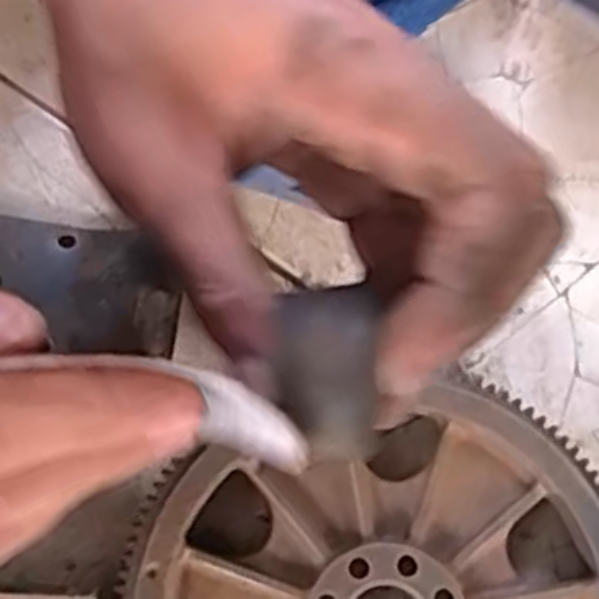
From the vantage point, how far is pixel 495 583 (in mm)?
579

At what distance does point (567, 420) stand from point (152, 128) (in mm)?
517

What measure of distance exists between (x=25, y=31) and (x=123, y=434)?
0.583 meters

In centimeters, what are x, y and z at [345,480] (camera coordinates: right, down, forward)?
(2.8, 11.4, 58.3)

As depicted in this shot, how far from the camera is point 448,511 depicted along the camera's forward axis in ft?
1.934

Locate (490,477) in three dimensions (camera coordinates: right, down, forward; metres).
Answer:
(0.120, 0.113, 0.591)

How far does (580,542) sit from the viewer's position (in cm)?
58.8

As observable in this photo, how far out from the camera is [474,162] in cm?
16.4

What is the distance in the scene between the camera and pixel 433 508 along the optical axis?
590 mm

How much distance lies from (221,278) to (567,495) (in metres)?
0.454

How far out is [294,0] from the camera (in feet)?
0.584

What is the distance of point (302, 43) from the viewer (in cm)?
17.4

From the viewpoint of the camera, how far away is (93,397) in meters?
0.151

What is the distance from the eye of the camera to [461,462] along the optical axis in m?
0.593

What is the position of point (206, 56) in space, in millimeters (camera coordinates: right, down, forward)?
(-18, -46, 183)
